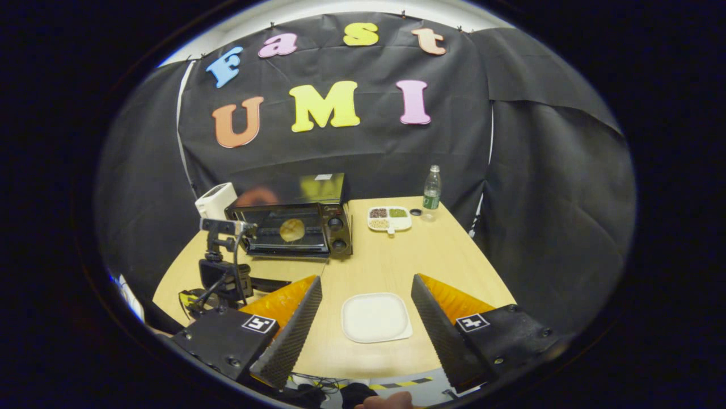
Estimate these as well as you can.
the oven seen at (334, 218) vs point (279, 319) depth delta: 13 inches.
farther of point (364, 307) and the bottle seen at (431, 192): The bottle seen at (431, 192).
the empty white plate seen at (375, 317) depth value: 12 inches.
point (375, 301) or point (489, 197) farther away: Point (489, 197).
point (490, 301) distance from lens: 11 inches.
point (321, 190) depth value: 18 inches.
